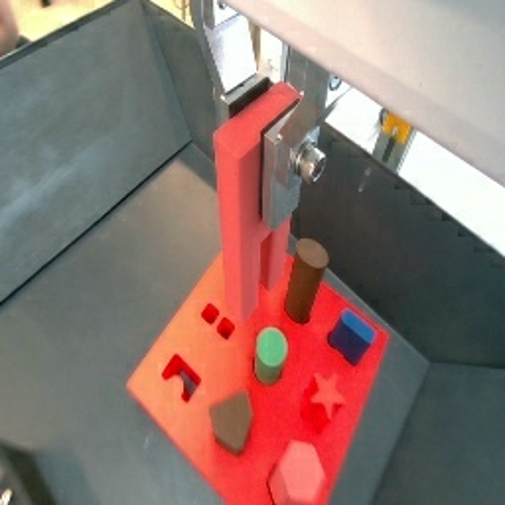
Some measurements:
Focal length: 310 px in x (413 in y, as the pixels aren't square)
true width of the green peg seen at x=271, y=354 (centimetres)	3.3
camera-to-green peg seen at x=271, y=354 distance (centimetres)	32.3
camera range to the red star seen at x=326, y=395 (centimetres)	30.6
